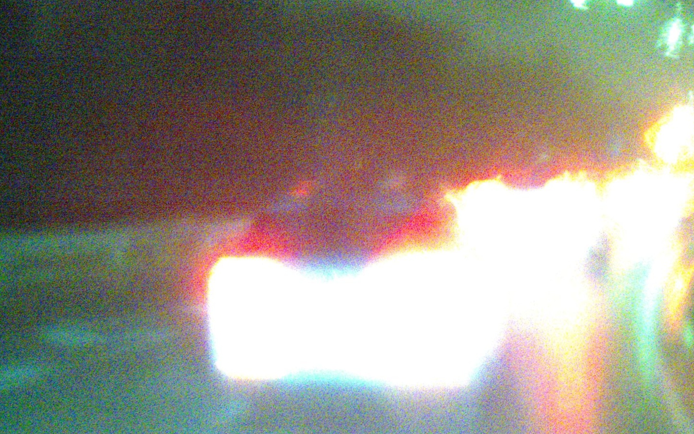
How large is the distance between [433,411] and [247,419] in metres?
1.13

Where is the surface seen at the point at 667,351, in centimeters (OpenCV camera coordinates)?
(286, 120, 1489)

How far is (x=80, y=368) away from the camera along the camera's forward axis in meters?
13.6

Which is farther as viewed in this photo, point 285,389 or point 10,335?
point 10,335

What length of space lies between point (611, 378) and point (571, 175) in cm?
1302

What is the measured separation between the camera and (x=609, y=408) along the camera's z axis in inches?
448

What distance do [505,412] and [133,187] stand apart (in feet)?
173

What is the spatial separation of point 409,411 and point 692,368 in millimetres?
4519

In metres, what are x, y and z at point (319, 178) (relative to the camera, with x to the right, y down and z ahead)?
(-0.17, -0.23, 9.95)

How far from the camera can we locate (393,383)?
9.60 metres

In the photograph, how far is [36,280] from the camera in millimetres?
26244

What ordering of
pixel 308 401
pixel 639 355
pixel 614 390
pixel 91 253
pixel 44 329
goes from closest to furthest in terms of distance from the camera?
pixel 308 401 < pixel 614 390 < pixel 639 355 < pixel 44 329 < pixel 91 253

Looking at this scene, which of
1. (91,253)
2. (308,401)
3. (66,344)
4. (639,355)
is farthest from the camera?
(91,253)

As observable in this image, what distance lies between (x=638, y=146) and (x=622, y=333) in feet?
201

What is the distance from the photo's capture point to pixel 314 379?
32.0 ft

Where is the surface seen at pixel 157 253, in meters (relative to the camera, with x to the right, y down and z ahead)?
(-3.48, 0.67, 30.60)

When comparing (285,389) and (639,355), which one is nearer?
(285,389)

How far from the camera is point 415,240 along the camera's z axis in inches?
386

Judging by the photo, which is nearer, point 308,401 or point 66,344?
point 308,401

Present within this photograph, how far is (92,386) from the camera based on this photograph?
12.8 meters

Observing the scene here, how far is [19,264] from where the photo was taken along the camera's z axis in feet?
86.2

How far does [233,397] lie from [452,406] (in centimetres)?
129

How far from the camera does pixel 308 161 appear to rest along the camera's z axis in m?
10.00
